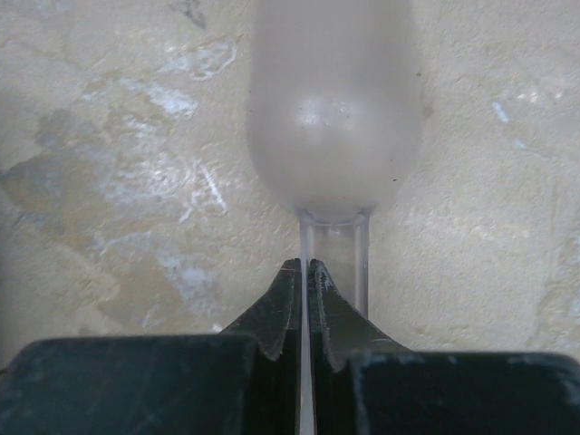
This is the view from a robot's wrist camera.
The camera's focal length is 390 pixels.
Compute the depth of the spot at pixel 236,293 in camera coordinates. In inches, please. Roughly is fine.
It's about 6 inches away.
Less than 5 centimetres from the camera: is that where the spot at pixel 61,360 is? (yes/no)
yes
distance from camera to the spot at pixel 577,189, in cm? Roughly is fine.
It's roughly 14 centimetres from the lens.
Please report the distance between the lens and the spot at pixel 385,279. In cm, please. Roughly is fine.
About 15 centimetres.
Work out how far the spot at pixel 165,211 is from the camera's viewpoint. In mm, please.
Approximately 162 millimetres.
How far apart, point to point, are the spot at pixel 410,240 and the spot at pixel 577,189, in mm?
Around 65 millimetres, point to point.
